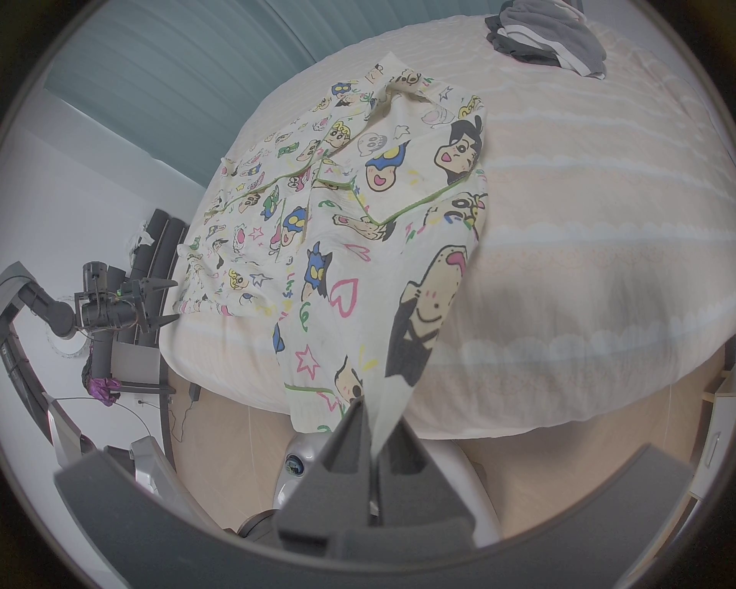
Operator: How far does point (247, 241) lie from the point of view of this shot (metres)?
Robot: I'd estimate 0.236 m.
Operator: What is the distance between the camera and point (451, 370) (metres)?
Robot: I'd estimate 0.116 m.
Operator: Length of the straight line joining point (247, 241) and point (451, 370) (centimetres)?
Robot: Somewhere around 27.3 cm.
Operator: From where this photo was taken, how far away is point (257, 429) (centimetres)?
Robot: Somewhere near 71.7 cm.
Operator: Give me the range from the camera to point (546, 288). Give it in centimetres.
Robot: Its depth is about 10.0 cm.
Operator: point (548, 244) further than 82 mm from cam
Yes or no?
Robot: Yes
